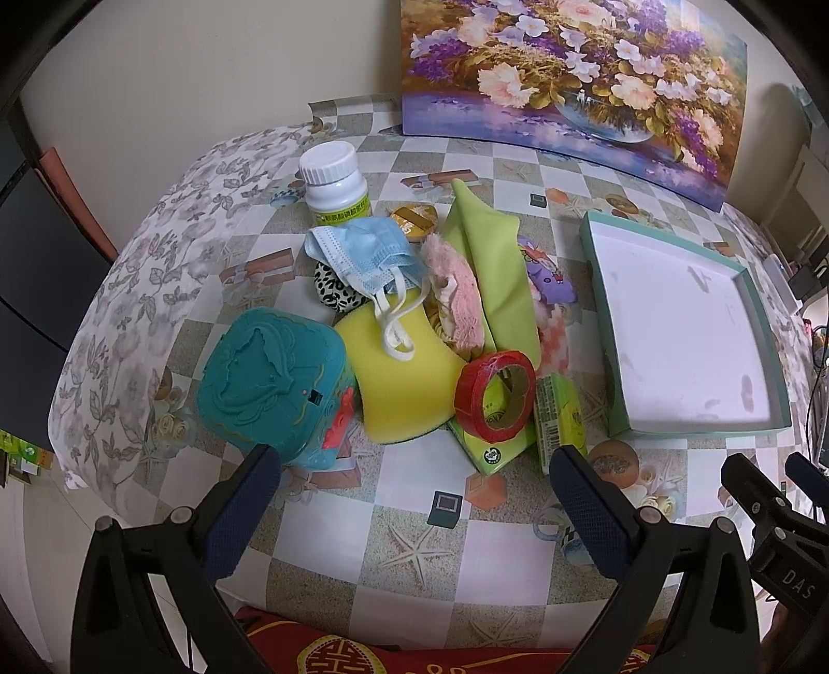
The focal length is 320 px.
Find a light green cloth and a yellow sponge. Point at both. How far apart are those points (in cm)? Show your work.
Light green cloth: pixel (495, 270), depth ≈ 20.9 cm
Yellow sponge: pixel (402, 379), depth ≈ 19.1 cm
Gap in the image plane ≈ 9.7 cm
Depth gap = 20.9 - 19.1 = 1.8 cm
Straight-line distance = sqrt(gap in the image plane^2 + depth gap^2) = sqrt(9.7^2 + 1.8^2) = 9.9 cm
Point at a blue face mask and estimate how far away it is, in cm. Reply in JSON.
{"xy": [366, 254], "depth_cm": 21.9}
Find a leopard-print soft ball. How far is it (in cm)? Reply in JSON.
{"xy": [332, 296], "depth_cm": 23.4}
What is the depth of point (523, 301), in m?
0.203
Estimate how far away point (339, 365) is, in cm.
16.3
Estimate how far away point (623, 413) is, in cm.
18.9
